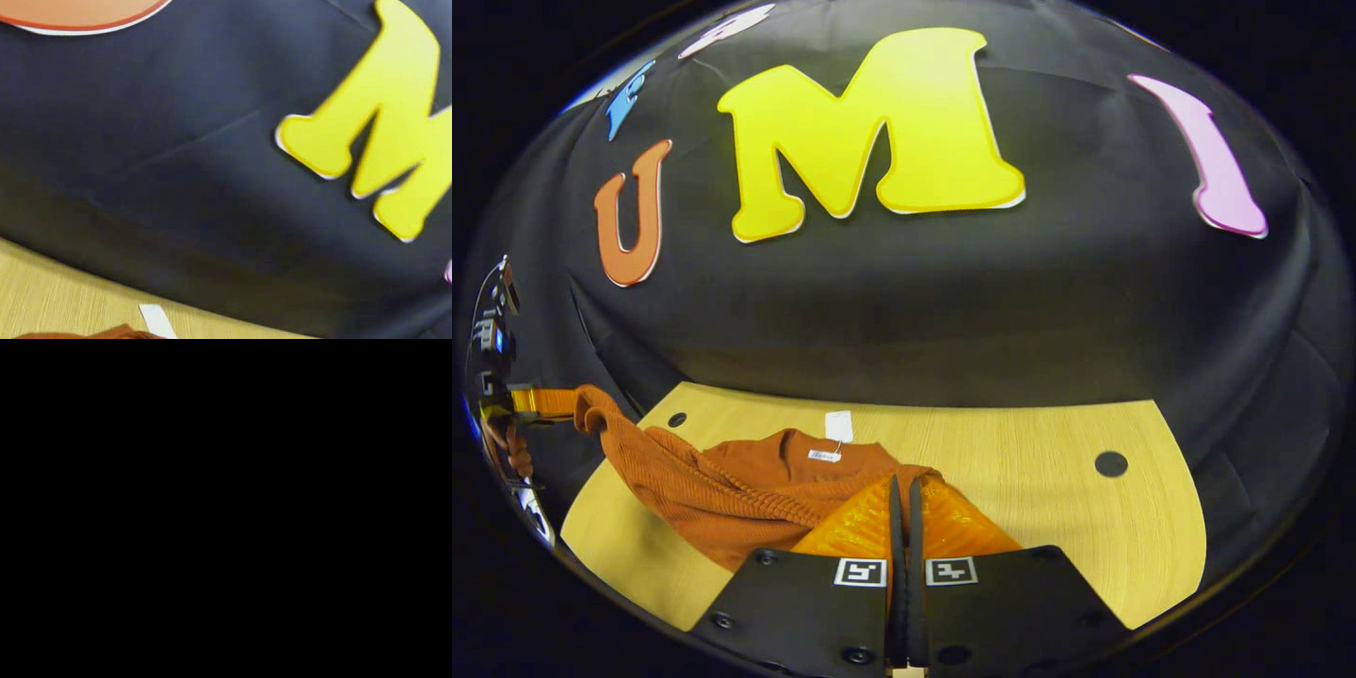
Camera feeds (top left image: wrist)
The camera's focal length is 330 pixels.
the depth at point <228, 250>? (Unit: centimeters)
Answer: 44.9 cm from the camera.
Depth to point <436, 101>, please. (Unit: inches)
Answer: Roughly 16.2 in.
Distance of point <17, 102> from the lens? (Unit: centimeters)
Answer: I'd say 28.3 cm.
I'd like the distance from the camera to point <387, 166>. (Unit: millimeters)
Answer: Roughly 437 mm.
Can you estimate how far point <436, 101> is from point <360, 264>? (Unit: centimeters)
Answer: About 34.7 cm.
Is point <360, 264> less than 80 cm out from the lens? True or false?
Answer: true
